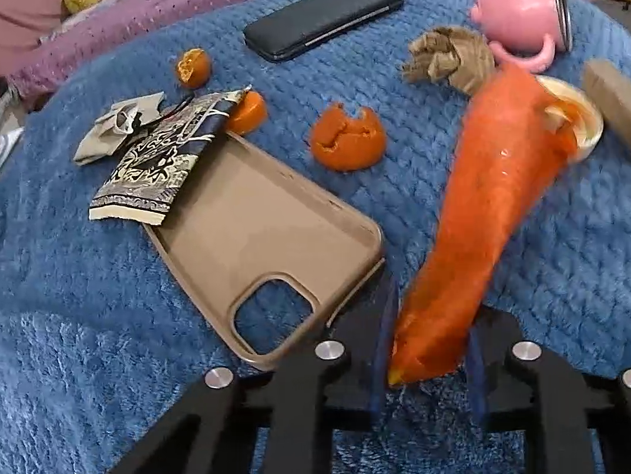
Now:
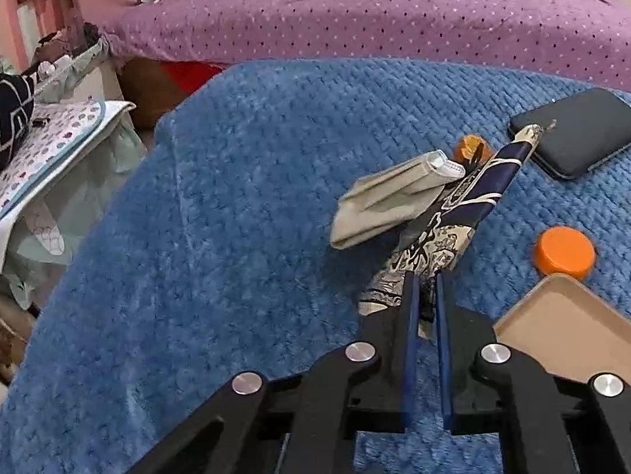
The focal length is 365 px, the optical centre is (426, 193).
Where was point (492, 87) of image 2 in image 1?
[250, 11]
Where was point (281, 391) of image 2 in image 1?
on the gripper
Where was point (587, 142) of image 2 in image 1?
[312, 22]
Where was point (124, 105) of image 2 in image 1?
[22, 131]
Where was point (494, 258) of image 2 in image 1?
hidden
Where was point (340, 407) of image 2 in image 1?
on the gripper
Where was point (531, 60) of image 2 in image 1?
out of view
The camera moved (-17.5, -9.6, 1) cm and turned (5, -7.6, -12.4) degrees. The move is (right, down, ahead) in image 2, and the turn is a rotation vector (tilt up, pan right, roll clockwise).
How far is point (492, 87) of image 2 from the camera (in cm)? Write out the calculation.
In image 1: (250, 11)
Lens distortion: too large to triangulate
Depth by eye ≈ 36.5 cm
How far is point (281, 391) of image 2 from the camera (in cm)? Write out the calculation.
In image 1: it moves with the camera, so can't triangulate
Depth by eye ≈ 6.9 cm
